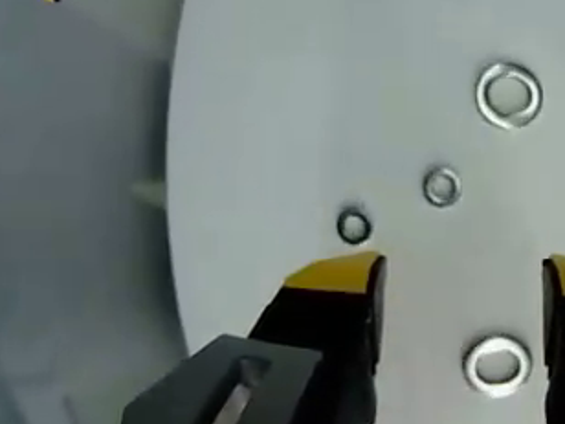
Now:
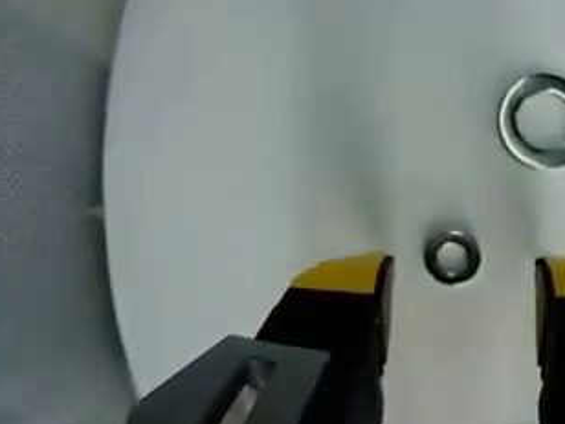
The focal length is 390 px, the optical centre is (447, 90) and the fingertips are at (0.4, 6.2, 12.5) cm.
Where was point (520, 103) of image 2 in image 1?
[491, 83]
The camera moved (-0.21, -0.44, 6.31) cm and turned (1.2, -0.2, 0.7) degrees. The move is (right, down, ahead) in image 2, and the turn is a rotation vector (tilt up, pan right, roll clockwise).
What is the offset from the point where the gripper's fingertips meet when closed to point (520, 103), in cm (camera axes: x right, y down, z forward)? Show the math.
In image 1: (491, 83)
Lens distortion: small
Without the rotation = (491, 83) rotated by (-1.2, 0.2, -0.7) degrees = (492, 91)
Shift in x = 492 - 520 = -28 px
Pixels from centre = 492 - 447 = 45 px
Depth = (focal length * move right - pixels from centre * move ahead) / shift = (390 * (-0.21) - 45 * 6.31) / (-28) = (-81.9 - 283.95) / (-28) = -365.85 / (-28) = 13.1 cm
Right of the camera = (x - centre x) * depth / focal length = (520 - 447) * 13.1 / 390 = 2.5 cm
Down from the camera = (y - centre y) * depth / focal length = (103 - 90) * 13.1 / 390 = 0.4 cm
Offset = (right, down, depth) - fingertips = (2.5, 0.4, 13.1) - (0.4, 6.2, 12.5) = (2.1, -5.8, 0.6) cm
Between the fingers? no
